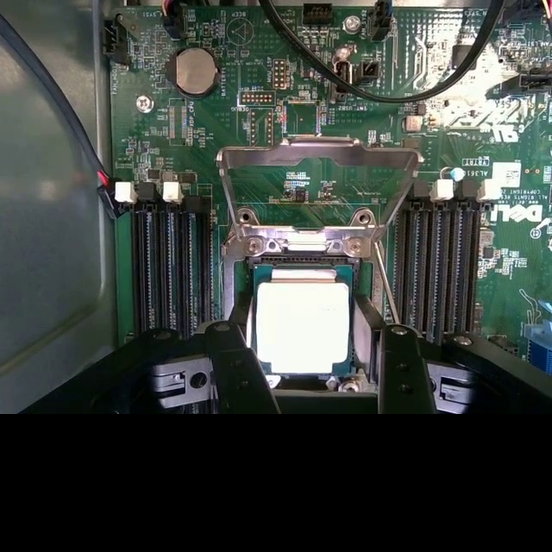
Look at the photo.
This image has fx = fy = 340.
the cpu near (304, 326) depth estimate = 16 cm
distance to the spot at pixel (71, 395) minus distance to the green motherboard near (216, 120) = -8 cm
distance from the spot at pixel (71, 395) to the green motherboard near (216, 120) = 12 cm
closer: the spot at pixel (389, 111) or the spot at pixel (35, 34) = the spot at pixel (35, 34)
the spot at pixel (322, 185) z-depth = 16 cm
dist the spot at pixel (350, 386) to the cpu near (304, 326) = 4 cm
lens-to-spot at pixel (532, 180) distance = 16 cm
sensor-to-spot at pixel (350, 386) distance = 16 cm
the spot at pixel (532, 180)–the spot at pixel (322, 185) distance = 10 cm
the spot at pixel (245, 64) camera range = 16 cm
